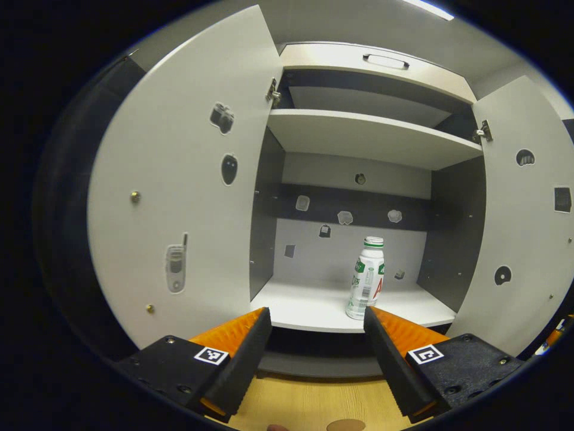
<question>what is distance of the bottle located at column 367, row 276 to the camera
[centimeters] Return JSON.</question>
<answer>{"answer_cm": 32.4}</answer>
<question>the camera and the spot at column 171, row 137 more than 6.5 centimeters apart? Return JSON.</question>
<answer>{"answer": true}</answer>
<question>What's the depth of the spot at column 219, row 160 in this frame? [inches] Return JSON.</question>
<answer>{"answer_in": 8.2}</answer>
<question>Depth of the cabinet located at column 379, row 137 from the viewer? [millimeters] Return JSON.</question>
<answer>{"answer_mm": 364}</answer>
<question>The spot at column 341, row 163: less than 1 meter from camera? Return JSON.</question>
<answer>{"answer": true}</answer>
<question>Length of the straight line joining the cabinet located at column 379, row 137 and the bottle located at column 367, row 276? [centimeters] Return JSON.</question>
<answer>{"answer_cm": 34.3}</answer>
